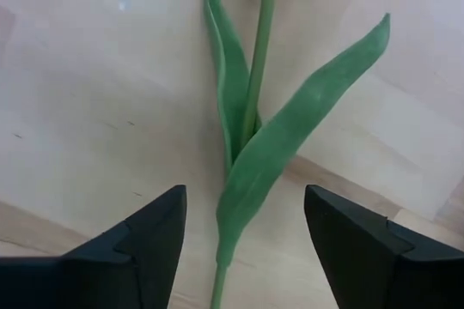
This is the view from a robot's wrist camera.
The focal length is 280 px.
fingertips to the green tulip stem near x=254, y=94 along approach axis (centimetres)	1.9
TCP vertical move in camera frame for the green tulip stem near x=254, y=94	up
